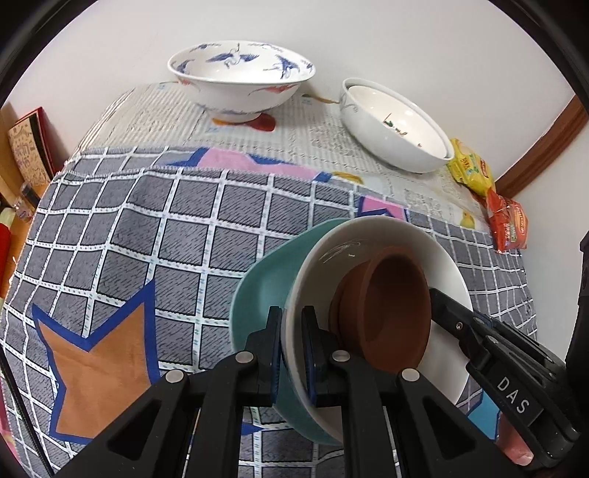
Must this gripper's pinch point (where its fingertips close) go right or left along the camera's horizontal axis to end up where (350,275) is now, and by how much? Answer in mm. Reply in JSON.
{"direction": "right", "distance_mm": 27}

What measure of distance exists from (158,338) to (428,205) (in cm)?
33.9

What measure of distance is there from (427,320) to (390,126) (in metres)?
0.354

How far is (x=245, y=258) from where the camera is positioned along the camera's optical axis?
0.179 metres

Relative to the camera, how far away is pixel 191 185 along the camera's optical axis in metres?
0.178

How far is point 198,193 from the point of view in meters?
0.178

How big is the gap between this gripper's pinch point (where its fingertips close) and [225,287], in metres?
0.062

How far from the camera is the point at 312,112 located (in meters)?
0.299

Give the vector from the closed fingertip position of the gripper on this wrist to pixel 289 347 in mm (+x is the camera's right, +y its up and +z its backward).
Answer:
(0, -1, 48)

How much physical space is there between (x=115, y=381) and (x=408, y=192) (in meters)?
0.362

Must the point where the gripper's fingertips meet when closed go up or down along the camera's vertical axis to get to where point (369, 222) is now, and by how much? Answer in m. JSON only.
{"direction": "up", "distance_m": 0.053}

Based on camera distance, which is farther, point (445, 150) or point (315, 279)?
point (445, 150)

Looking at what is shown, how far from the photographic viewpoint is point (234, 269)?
173 mm

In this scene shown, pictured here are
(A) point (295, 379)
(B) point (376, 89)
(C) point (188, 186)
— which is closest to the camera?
(A) point (295, 379)

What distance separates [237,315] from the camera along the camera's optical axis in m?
0.118

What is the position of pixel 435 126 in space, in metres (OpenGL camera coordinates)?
(0.251, 0.226, -0.286)

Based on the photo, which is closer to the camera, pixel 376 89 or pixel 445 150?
pixel 445 150

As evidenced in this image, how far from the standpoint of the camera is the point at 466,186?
359mm

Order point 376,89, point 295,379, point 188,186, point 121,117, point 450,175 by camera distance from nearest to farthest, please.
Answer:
1. point 295,379
2. point 188,186
3. point 121,117
4. point 376,89
5. point 450,175

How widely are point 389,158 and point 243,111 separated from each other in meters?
0.187

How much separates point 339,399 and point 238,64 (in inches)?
15.51

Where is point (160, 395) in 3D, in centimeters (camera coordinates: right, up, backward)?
(-4.1, -4.4, -5.2)

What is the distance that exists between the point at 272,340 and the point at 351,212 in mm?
167

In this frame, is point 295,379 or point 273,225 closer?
point 295,379

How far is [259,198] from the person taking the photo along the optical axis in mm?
191

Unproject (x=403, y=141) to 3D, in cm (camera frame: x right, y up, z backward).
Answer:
(12.8, 13.0, -21.1)

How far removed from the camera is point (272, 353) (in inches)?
3.14
